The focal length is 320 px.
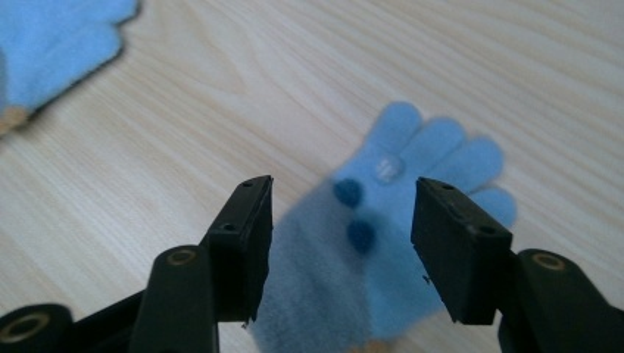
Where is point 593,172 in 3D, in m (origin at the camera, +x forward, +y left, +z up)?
(0.144, -0.128, 0.002)

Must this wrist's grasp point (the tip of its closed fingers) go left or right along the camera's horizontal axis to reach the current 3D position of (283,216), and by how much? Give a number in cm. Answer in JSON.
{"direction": "left", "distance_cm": 2.2}

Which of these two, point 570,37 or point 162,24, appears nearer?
point 570,37

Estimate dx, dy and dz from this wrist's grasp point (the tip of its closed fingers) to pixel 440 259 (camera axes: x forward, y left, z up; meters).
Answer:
(-0.028, -0.025, -0.015)

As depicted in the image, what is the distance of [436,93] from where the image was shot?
6.22 inches

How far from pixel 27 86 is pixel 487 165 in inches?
9.19

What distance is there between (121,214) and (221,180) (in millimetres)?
53

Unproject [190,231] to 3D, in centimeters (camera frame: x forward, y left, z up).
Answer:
(15.4, 5.8, -2.7)

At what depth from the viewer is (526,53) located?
158mm

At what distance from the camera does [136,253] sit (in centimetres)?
15.3

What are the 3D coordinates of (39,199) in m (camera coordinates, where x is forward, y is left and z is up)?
(0.163, 0.140, -0.012)

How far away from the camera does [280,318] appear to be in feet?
0.465

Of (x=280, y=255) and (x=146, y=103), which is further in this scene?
(x=146, y=103)

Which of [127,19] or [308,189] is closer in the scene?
[308,189]

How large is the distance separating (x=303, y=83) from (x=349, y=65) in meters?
0.025

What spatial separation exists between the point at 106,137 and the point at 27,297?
85 mm

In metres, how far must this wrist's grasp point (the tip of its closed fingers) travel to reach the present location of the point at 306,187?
0.043

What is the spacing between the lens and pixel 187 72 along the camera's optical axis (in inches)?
6.75

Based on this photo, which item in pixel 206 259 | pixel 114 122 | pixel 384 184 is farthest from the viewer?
pixel 114 122

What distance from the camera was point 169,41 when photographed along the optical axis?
0.578 feet

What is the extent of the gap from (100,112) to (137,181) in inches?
1.80

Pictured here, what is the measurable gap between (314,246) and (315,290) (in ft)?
0.064

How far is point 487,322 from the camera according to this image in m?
0.073

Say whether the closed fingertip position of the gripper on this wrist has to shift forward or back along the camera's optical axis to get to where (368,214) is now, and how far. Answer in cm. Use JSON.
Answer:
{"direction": "forward", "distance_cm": 3.5}

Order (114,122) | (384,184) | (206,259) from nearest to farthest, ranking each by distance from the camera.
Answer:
(206,259) → (384,184) → (114,122)

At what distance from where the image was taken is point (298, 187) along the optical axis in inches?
6.06

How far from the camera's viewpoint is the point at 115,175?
6.40 inches
